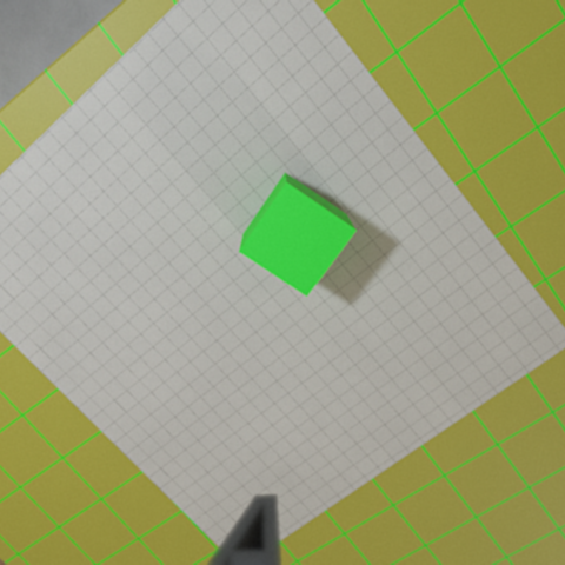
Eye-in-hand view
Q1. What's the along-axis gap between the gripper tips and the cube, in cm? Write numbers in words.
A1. Twenty-seven centimetres.

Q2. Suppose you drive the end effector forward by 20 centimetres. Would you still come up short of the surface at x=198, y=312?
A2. Yes.

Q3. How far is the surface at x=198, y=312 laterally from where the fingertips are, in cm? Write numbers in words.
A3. Six centimetres left.

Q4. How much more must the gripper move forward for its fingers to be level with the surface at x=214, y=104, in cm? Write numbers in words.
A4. Thirty-one centimetres.

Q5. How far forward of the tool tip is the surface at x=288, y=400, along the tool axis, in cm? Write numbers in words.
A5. Thirty-two centimetres.

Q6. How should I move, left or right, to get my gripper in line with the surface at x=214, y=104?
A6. Left.

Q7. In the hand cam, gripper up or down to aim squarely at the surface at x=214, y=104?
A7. Up.

